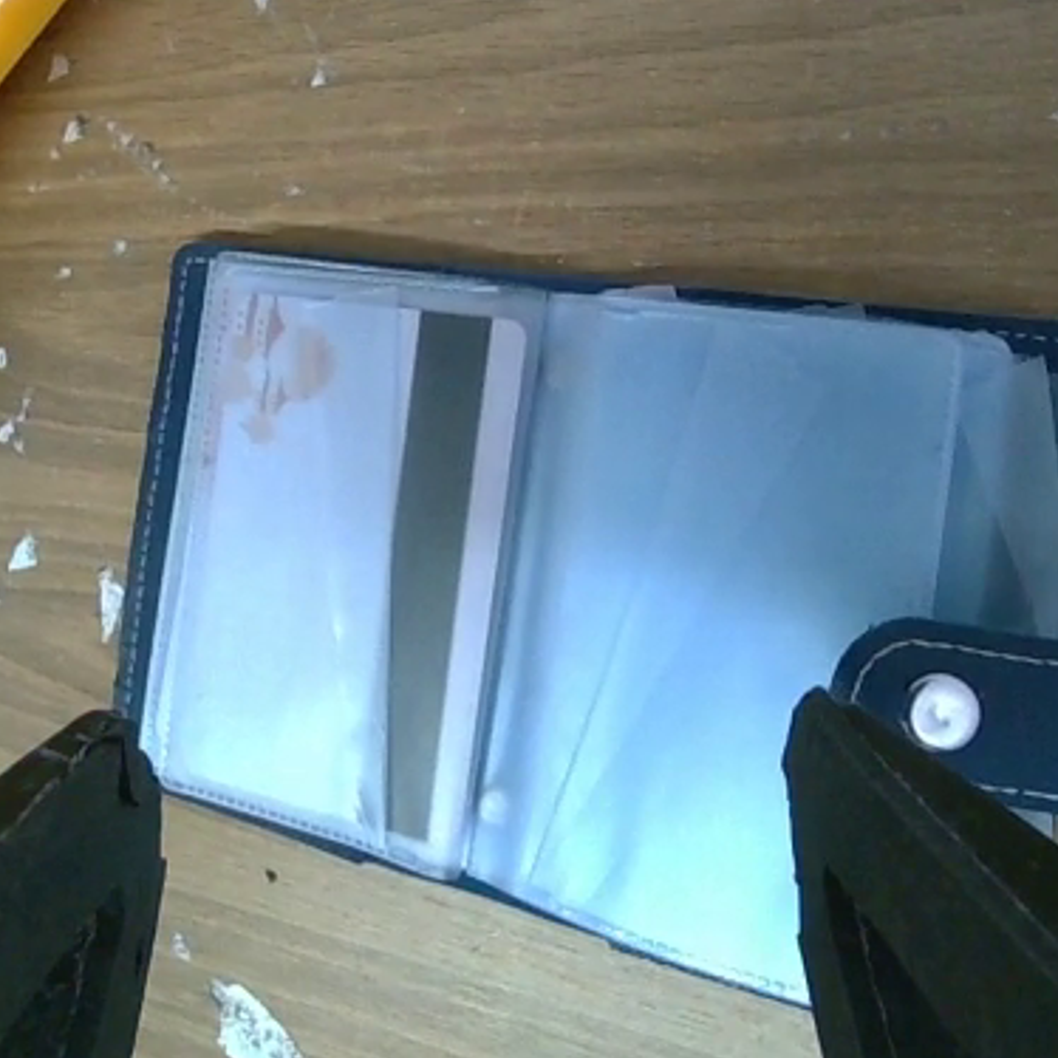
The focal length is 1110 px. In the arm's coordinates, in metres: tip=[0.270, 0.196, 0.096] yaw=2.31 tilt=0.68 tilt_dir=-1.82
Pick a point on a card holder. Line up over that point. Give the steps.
Card holder: at (504, 558)
Where the gripper would land: (678, 659)
Gap right in the image ~ -0.027 m
Gap up in the image ~ 0.015 m
Image right, in the arm's axes = (cos(yaw), sin(yaw)) = (cos(2.31), sin(2.31)) = (-0.674, 0.739)
Image up, in the arm's axes = (-sin(yaw), cos(yaw)) = (-0.739, -0.674)
Move = gap right * image right + gap up * image up = -0.027 * (-0.674, 0.739) + 0.015 * (-0.739, -0.674) = (0.007, -0.030) m
New position = tip + move = (0.270, 0.196) + (0.007, -0.030) = (0.277, 0.166) m
Length of the move = sqrt(0.007**2 + (-0.030)**2) = 0.031 m
Lined up before moving (within 0.02 m)? 0.031 >= 0.02, so no
